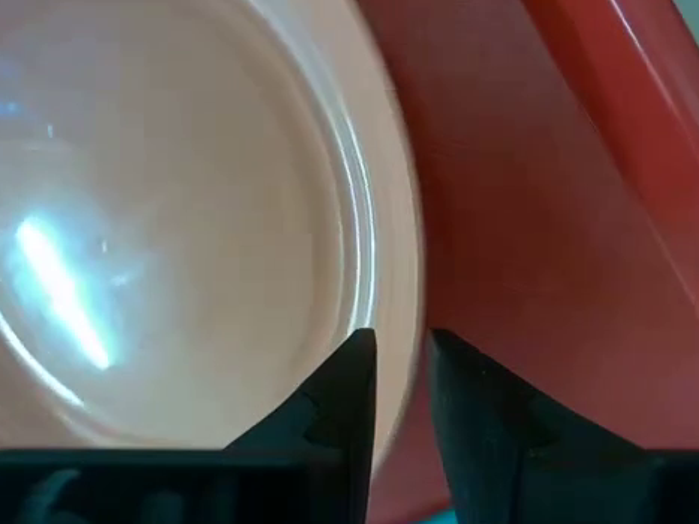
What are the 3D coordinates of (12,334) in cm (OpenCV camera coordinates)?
(-15.2, 3.3, 22.1)

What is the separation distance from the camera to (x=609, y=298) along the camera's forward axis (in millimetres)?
138

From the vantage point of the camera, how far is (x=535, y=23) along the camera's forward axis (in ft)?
0.43

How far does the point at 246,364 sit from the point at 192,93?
3.90 inches

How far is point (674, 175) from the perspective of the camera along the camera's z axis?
12.1 cm

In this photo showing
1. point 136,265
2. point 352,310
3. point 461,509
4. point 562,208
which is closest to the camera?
point 461,509

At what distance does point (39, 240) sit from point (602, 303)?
21.7 cm

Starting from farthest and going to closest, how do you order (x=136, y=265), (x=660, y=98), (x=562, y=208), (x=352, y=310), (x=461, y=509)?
1. (x=136, y=265)
2. (x=352, y=310)
3. (x=562, y=208)
4. (x=660, y=98)
5. (x=461, y=509)

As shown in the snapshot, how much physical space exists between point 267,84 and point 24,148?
11.3 centimetres

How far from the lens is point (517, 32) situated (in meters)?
0.13

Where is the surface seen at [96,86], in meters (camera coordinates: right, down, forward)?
(-0.094, -0.065, 0.182)

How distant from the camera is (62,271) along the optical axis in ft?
0.68

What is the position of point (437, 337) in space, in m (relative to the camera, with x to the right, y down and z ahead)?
(0.019, 0.016, 0.101)

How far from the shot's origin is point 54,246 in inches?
8.07

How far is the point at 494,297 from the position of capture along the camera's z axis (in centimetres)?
15.1

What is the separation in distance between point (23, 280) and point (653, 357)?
0.801ft

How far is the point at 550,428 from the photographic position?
62 millimetres

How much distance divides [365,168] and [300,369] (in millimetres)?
76

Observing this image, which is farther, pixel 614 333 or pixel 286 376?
pixel 286 376

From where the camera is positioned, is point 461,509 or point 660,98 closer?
point 461,509

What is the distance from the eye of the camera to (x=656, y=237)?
0.430ft

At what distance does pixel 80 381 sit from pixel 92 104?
0.386 feet

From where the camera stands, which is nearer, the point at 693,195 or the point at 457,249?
the point at 693,195
